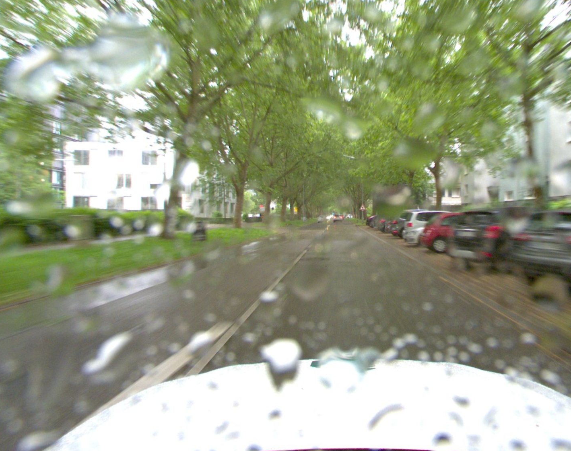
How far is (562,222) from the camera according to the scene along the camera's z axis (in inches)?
269

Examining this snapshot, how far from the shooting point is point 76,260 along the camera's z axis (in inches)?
530

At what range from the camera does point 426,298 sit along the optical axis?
689 cm

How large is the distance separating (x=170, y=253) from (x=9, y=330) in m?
10.1

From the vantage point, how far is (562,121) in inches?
1023

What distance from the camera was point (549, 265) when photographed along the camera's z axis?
6.25 meters

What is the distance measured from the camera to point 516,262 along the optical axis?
22.0 feet

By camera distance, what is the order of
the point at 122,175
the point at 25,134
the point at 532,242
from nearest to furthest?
the point at 532,242, the point at 25,134, the point at 122,175

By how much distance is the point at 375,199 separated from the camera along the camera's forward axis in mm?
71550

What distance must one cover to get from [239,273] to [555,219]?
7789mm

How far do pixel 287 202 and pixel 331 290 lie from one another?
5903 cm

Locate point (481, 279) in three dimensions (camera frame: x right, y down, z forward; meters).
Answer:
(4.49, 1.22, 8.40)

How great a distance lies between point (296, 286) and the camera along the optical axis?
28.2 ft

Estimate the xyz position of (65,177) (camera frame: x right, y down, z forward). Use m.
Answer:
(-31.23, -7.00, 61.50)

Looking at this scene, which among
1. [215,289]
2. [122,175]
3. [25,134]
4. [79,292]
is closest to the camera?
[215,289]

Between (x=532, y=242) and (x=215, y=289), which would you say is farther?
(x=215, y=289)

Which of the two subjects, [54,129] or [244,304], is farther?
[54,129]

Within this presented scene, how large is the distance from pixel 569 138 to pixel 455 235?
914 inches

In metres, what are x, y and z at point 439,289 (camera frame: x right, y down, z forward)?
(3.18, 1.29, 7.67)

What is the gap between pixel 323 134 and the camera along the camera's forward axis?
144 feet

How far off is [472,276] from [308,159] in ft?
138

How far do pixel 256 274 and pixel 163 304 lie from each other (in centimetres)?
348

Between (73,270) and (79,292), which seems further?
(73,270)
